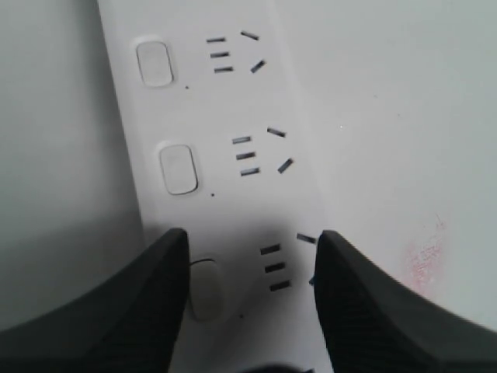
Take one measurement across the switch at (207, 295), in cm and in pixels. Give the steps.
True size ≈ 2.0 cm
Edges: (207, 259), (207, 320)
Size in pixels = 320 - 259 = 61 px
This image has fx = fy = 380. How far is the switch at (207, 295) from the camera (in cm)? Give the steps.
Depth = focal length × true size / size in pixels = 380 × 2.0 / 61 = 12.5 cm
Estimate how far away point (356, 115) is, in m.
0.193
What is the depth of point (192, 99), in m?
0.144
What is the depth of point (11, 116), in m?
0.157
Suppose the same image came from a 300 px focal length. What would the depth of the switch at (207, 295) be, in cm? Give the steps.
Depth = focal length × true size / size in pixels = 300 × 2.0 / 61 = 9.8 cm
